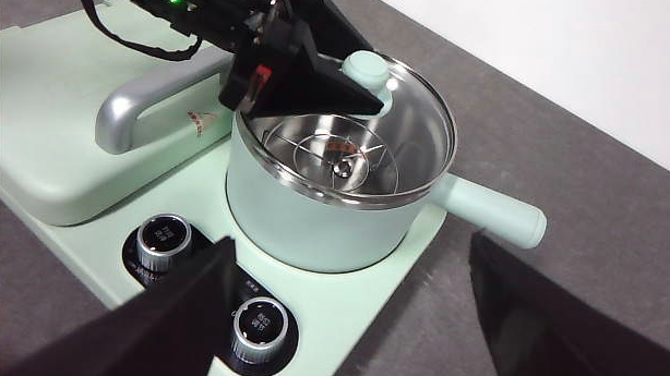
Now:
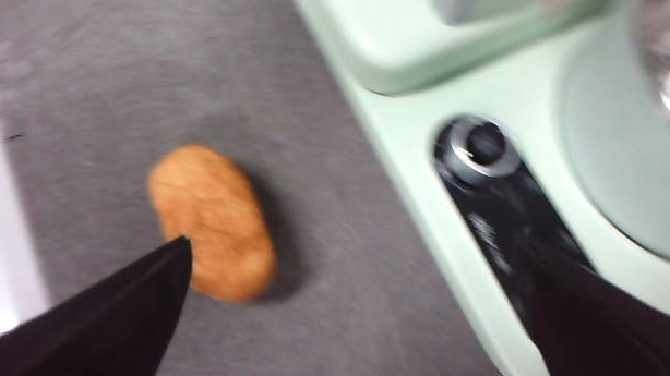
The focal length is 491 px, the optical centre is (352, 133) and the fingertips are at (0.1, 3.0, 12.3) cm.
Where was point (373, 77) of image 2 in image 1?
[56, 213]
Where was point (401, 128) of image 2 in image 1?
[91, 247]
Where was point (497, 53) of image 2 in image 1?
[174, 168]
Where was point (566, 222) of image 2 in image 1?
[248, 272]
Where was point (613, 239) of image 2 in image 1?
[282, 270]
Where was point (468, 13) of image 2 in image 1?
[129, 142]
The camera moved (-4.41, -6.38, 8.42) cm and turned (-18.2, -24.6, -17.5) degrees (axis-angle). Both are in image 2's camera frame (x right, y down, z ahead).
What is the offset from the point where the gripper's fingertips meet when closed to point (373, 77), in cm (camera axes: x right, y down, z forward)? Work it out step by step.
In image 1: (56, 213)
Lens distortion: small
With the camera's turn undone = (56, 213) rotated by (18.2, 24.6, 17.5) degrees = (305, 3)
Parallax in y = 3 - 77 = -74 px
Pixels from centre = 3 - 133 = -130 px
Depth = (focal length * move down - pixels from centre * move ahead) / parallax = (491 * (-6.38) - (-130) * 8.42) / (-74) = (-3132.58 - (-1094.6)) / (-74) = -2037.98 / (-74) = 27.5 cm
Right of the camera = (x - centre x) * depth / focal length = (373 - 352) * 27.5 / 491 = 1.2 cm
Down from the camera = (y - centre y) * depth / focal length = (77 - 133) * 27.5 / 491 = -3.1 cm
From the fingertips = (right, down, depth) - fingertips = (1.2, -3.1, 27.5) - (0.1, 3.0, 12.3) = (1.1, -6.1, 15.2) cm
Would closing now pinch that exact spot? no
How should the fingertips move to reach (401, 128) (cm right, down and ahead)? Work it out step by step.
In image 1: (91, 247)
Lens distortion: small
With the camera's turn undone = (91, 247) rotated by (18.2, 24.6, 17.5) degrees = (325, 41)
Parallax in y = 41 - 128 = -87 px
Pixels from centre = 41 - 133 = -92 px
Depth = (focal length * move down - pixels from centre * move ahead) / parallax = (491 * (-6.38) - (-92) * 8.42) / (-87) = (-3132.58 - (-774.64)) / (-87) = -2357.94 / (-87) = 27.1 cm
Right of the camera = (x - centre x) * depth / focal length = (401 - 352) * 27.1 / 491 = 2.7 cm
Down from the camera = (y - centre y) * depth / focal length = (128 - 133) * 27.1 / 491 = -0.3 cm
From the fingertips = (right, down, depth) - fingertips = (2.7, -0.3, 27.1) - (0.1, 3.0, 12.3) = (2.6, -3.3, 14.8) cm
Would closing now pinch that exact spot? no
